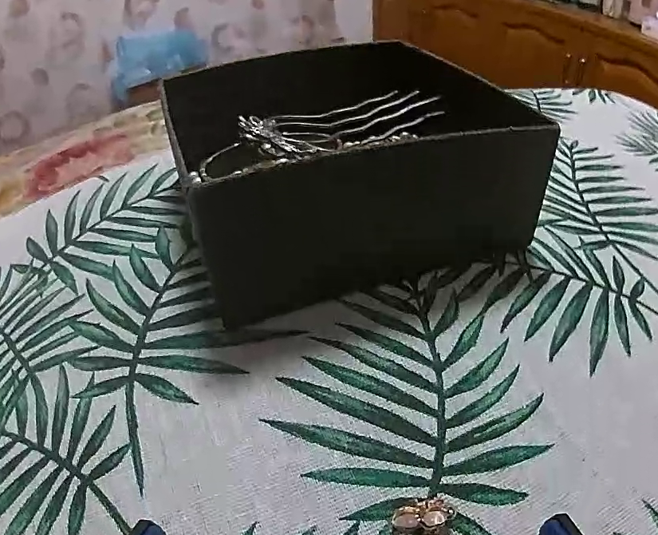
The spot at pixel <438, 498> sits 4.5 in from the camera.
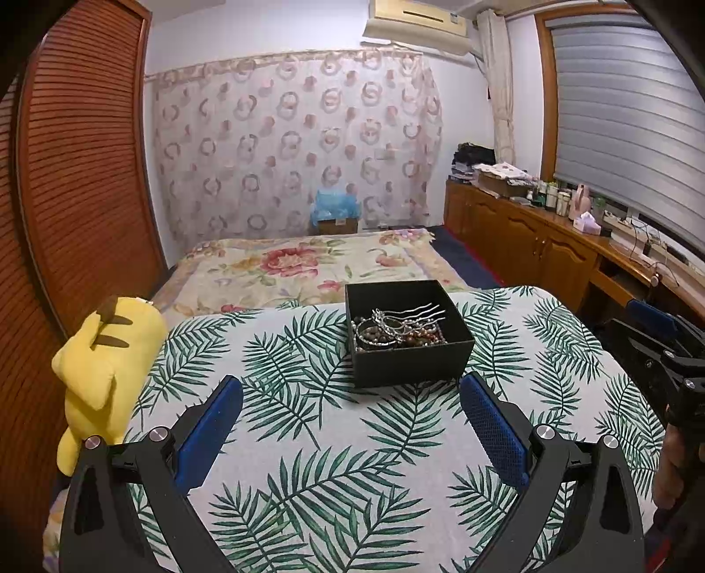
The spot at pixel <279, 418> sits 9.8 in from the camera.
